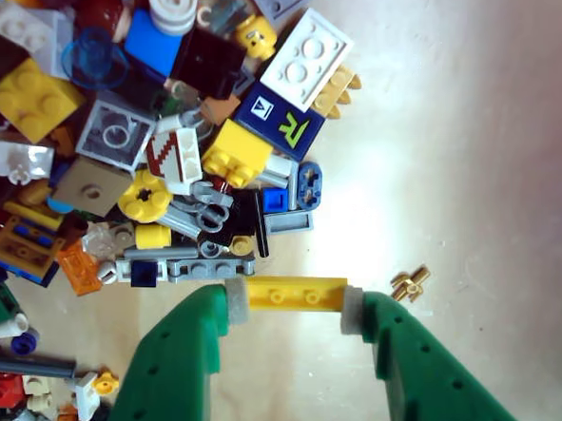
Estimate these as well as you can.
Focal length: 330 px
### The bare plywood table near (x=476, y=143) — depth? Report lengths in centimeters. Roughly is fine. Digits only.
11

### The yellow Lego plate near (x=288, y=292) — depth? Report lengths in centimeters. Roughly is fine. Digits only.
10

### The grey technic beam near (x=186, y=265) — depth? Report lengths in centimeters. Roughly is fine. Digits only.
12

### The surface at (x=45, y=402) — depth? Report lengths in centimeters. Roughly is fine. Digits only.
13

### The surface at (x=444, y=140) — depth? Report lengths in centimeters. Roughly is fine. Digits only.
11

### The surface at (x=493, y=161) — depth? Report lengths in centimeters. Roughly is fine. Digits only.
11

